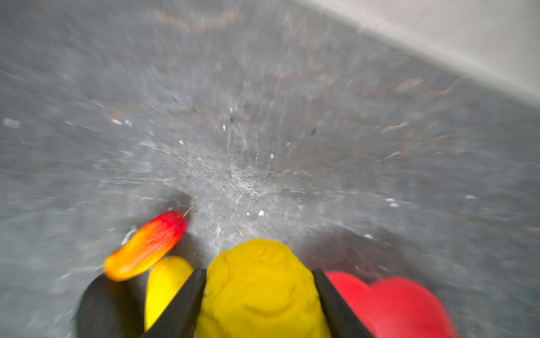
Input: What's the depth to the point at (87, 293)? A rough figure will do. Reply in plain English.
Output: Looks like 19 cm.
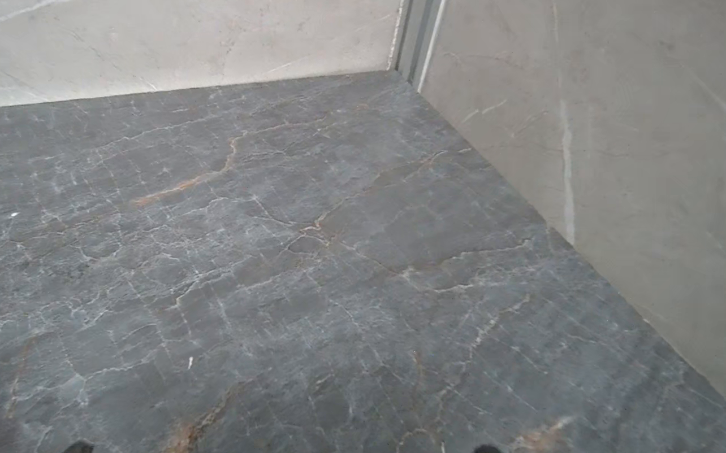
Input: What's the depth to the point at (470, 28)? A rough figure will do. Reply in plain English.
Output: Looks like 38 cm.
